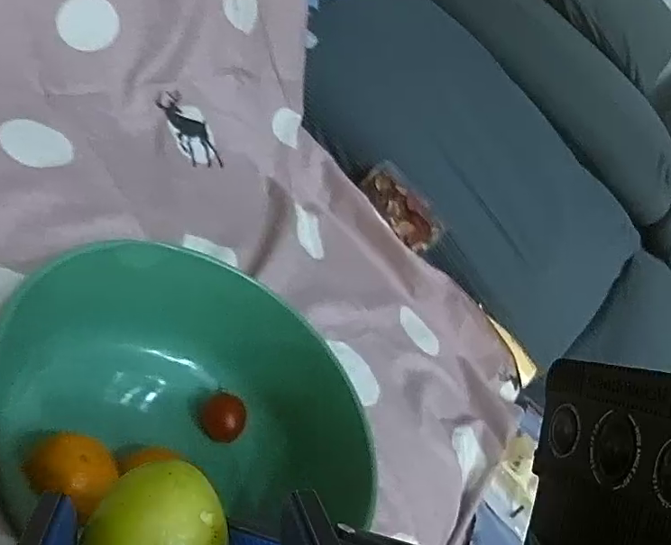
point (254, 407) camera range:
346 mm
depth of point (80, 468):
215 mm
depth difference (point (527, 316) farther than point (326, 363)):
440 mm
